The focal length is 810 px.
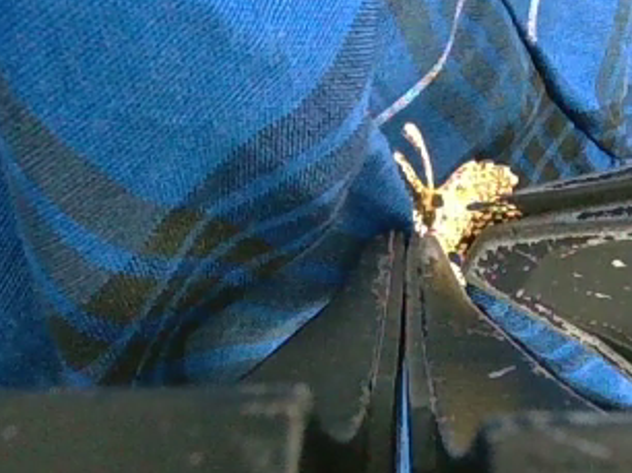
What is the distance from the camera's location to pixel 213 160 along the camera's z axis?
8.7cm

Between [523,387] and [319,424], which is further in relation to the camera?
[523,387]

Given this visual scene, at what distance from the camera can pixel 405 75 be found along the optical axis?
0.479 feet

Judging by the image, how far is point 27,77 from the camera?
0.241 ft

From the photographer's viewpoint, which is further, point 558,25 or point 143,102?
point 558,25

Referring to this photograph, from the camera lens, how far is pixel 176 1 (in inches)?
2.81

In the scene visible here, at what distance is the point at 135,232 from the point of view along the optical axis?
0.294ft

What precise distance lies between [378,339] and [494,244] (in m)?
0.056

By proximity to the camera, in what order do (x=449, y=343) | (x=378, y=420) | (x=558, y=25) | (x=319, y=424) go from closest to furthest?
(x=319, y=424) → (x=378, y=420) → (x=449, y=343) → (x=558, y=25)

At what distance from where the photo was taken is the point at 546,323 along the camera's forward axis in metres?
0.149

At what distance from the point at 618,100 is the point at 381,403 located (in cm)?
16.8

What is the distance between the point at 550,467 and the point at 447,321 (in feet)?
0.222

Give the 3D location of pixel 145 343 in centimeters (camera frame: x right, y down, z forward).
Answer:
(-2.1, 1.3, 10.8)

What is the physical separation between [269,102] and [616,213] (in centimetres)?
7.9

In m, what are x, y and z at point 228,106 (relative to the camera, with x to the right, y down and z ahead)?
(-0.009, -0.013, 0.081)

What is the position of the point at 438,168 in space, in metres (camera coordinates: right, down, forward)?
(0.026, -0.014, 0.165)

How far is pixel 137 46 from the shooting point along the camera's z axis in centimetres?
7.3

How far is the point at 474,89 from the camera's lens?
0.166 m

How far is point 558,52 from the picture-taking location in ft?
0.607

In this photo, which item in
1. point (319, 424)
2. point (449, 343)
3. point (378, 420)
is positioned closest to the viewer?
point (319, 424)

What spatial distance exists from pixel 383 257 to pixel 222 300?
0.028 meters
